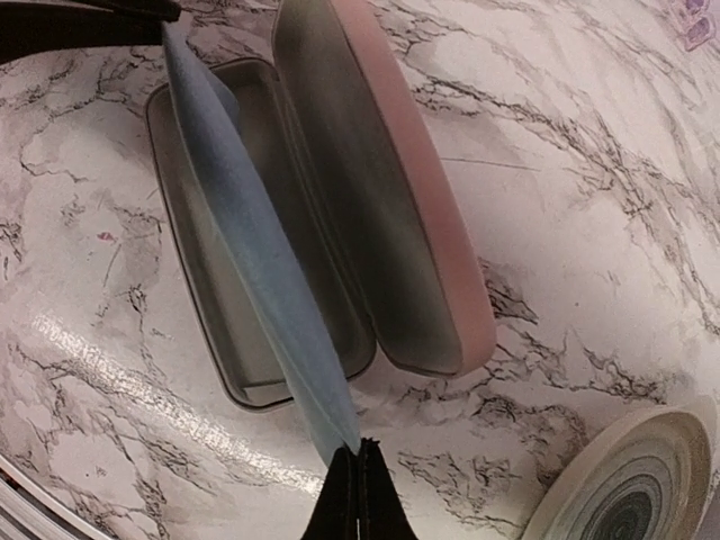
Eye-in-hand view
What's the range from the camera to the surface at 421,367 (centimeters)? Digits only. 13.3
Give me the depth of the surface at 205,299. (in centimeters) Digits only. 16.8
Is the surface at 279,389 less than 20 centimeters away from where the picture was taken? yes
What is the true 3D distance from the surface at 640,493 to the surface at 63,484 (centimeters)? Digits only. 35.4
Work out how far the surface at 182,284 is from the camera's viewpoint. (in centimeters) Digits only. 16.9
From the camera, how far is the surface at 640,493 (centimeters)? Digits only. 18.1
